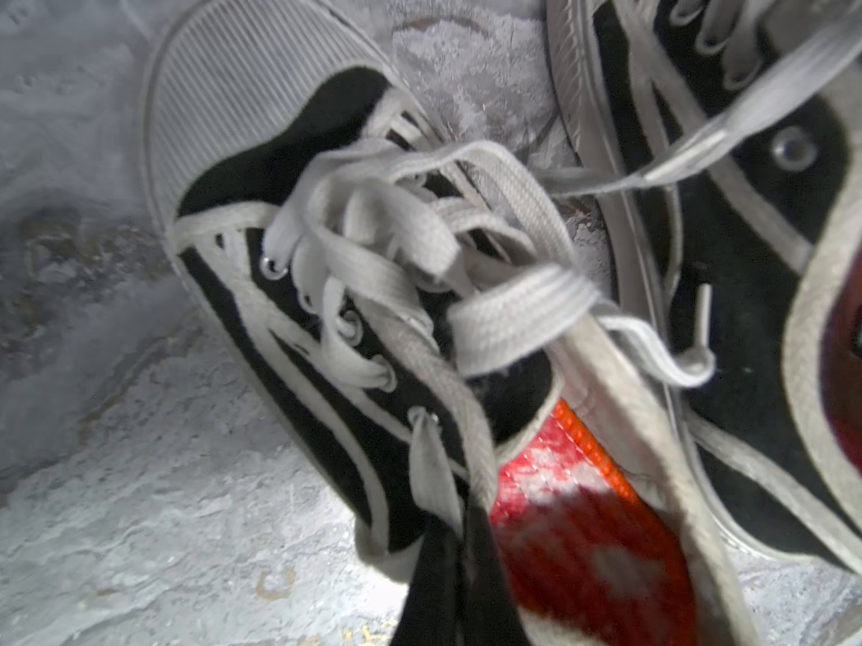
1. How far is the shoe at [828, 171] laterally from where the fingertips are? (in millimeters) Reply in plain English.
Probably 81 mm right.
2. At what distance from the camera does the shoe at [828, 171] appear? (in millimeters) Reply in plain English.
Roughly 83 mm.
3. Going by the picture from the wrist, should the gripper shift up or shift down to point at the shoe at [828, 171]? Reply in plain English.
Up in the wrist-cam view.
